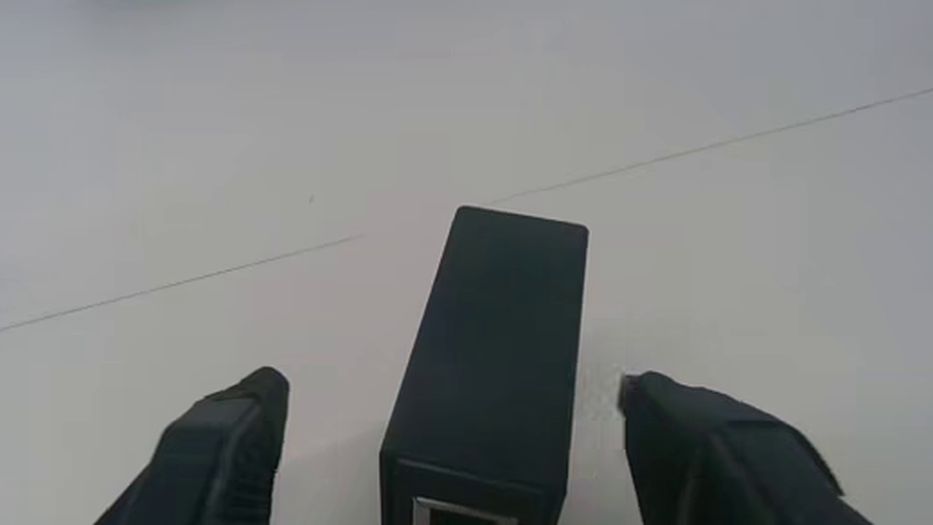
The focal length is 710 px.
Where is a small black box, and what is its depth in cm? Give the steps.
Location: (477, 443)
Opposite edges: (387, 433), (567, 462)
Size in the image = √((567 - 387)² + (462 - 433)²) = 182 px
Physical size ≈ 2.0 cm
Depth = focal length · physical size / size in the image = 710 · 2.0 / 182 = 7.8 cm
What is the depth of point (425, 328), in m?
0.098
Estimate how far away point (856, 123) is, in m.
0.229
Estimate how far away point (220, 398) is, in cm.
9.7
